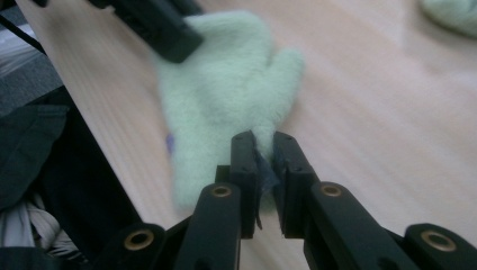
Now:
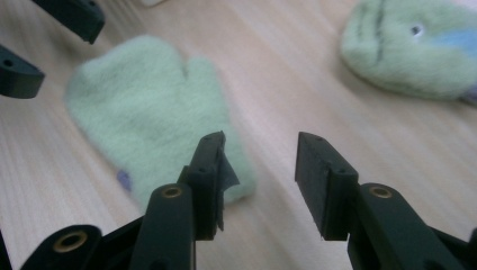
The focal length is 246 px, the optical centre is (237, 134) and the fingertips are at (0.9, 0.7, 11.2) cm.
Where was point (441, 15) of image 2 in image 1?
out of view
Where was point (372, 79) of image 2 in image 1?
[465, 26]
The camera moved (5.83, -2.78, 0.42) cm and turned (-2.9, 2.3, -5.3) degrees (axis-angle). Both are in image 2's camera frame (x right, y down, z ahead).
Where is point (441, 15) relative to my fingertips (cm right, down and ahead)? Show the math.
Match in image 1: out of view, so can't triangulate
Depth ~ 14.8 cm
Right of the camera ~ 12.4 cm
Down from the camera ~ -7.3 cm
Offset = (right, down, depth) - fingertips = (12.4, -7.3, 14.8) - (0.9, 0.7, 11.2) = (11.5, -8.0, 3.6) cm
Would closing now pinch that exact spot? no
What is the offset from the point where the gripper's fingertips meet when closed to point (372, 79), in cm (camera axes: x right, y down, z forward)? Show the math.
Match in image 1: (465, 26)
Lens distortion: small
Without the rotation = (465, 26) rotated by (2.9, -2.3, 5.3) degrees = (461, 36)
Shift in x = 461 - 372 = 89 px
Pixels from centre = 461 - 237 = 224 px
Depth = (focal length * move right - pixels from centre * move ahead) / shift = (246 * 5.83 - 224 * 0.42) / 89 = (1434.18 - 94.08) / 89 = 1340.1 / 89 = 15.1 cm
Right of the camera = (x - centre x) * depth / focal length = (372 - 237) * 15.1 / 246 = 8.3 cm
Down from the camera = (y - centre y) * depth / focal length = (79 - 134) * 15.1 / 246 = -3.4 cm
Offset = (right, down, depth) - fingertips = (8.3, -3.4, 15.1) - (0.9, 0.7, 11.2) = (7.4, -4.1, 3.9) cm
Would closing now pinch that exact spot? no
